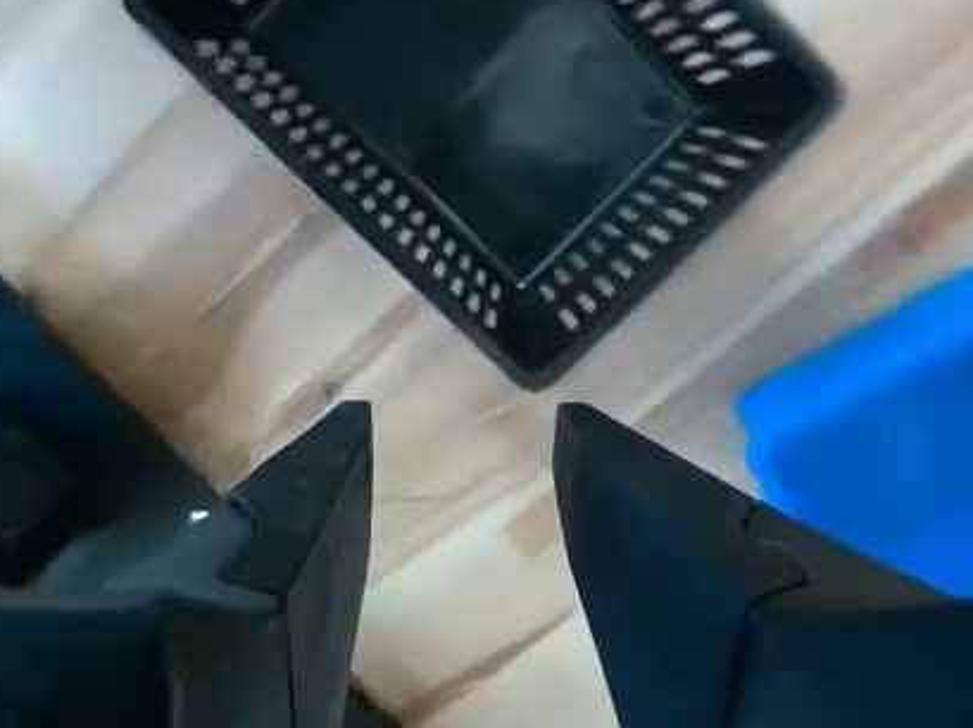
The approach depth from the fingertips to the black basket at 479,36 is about 0.166 metres.
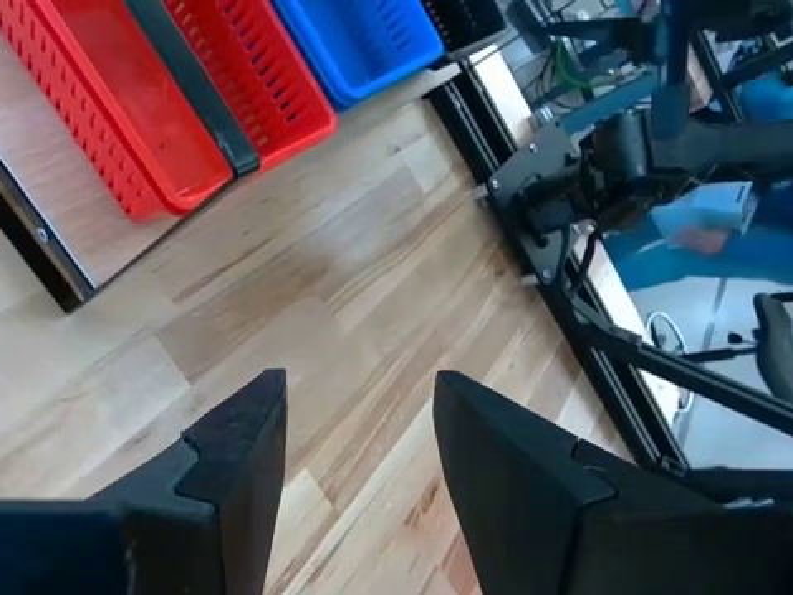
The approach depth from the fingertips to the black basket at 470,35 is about 0.361 metres.
